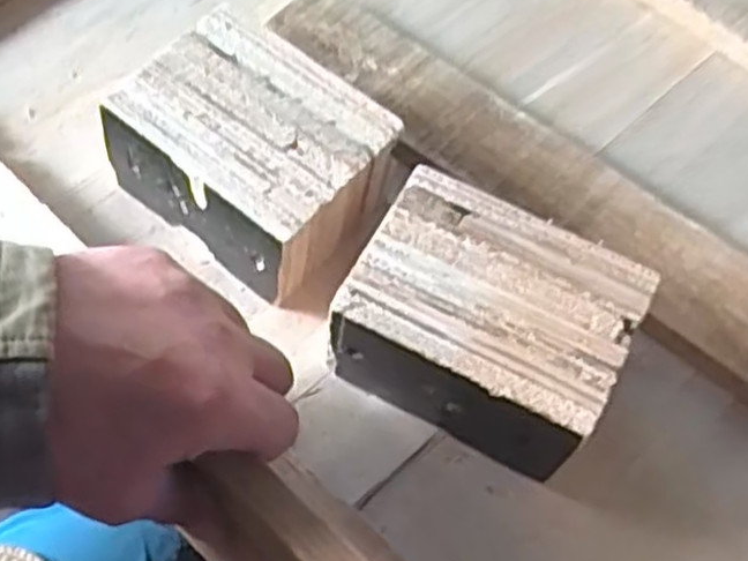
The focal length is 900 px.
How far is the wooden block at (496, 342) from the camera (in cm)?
41.8
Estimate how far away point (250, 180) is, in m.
0.425
